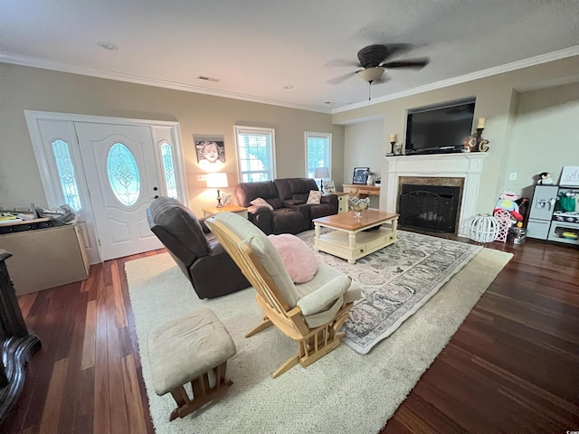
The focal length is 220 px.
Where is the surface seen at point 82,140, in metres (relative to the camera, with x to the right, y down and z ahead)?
(-2.87, -1.06, 3.11)

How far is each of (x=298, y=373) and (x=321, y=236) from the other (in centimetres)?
215

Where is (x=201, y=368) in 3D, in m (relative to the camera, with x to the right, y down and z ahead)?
(-0.44, 0.76, 1.13)

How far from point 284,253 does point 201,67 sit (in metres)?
2.92

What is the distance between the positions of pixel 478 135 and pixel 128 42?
4961 mm

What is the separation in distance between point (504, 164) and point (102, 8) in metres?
5.55

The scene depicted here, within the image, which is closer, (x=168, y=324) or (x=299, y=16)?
(x=168, y=324)

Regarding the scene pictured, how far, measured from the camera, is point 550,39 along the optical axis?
2.55 m

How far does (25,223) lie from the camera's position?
2492mm

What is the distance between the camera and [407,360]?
1515mm

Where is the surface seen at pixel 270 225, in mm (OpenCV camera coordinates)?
(-321, 149, 3865)

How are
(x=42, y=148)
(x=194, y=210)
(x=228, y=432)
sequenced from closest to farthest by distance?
1. (x=228, y=432)
2. (x=42, y=148)
3. (x=194, y=210)

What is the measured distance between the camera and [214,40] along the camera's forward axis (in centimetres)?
239

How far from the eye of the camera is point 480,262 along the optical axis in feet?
9.43

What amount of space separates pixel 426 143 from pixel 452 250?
221 cm

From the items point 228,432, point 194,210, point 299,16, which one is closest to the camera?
point 228,432

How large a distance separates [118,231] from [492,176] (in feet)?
19.8

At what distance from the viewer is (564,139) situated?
11.2ft

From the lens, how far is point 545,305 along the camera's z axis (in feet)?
6.70

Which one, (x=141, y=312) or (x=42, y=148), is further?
(x=42, y=148)

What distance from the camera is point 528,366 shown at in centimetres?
146

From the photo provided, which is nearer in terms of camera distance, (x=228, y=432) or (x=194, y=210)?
(x=228, y=432)

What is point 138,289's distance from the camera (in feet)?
8.41
